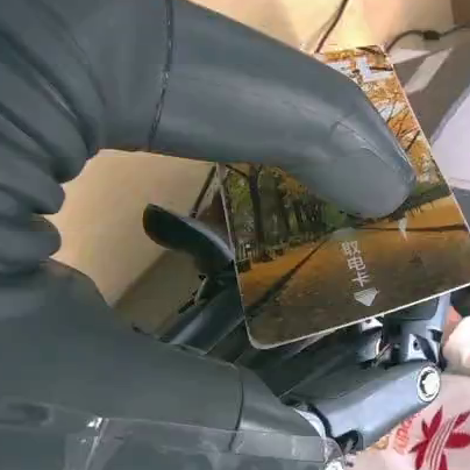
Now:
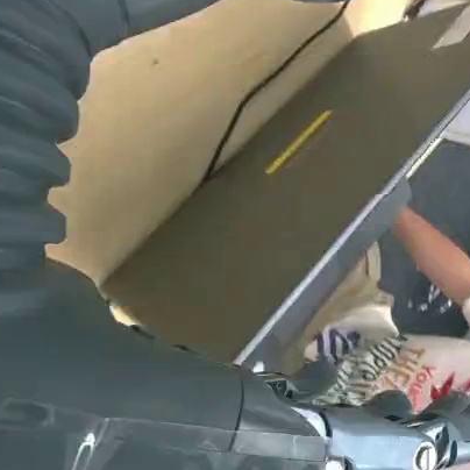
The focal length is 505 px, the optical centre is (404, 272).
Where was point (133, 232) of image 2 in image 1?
[119, 280]
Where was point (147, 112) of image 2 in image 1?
[131, 165]
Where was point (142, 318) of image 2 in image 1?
hidden
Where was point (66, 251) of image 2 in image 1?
hidden
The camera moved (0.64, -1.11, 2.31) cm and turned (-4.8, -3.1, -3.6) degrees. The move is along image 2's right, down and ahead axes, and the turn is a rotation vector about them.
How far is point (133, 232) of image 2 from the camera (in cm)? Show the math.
Same point in image 1: (119, 280)
Lens distortion: small
Corrected for the turn = (119, 280) rotated by (4.8, 3.1, 3.6) degrees = (154, 221)
Disparity in x = 154 - 133 = 21 px
Pixels from centre = 154 - 404 = -250 px
Depth = (focal length × move right - pixels from centre × move ahead) / disparity = (505 × 0.64 - (-250) × 2.31) / 21 = (323.2 - (-577.5)) / 21 = 900.7 / 21 = 42.9 cm
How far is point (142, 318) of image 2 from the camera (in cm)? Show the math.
Same point in image 1: hidden, so can't triangulate
Depth by eye ≈ 33.6 cm
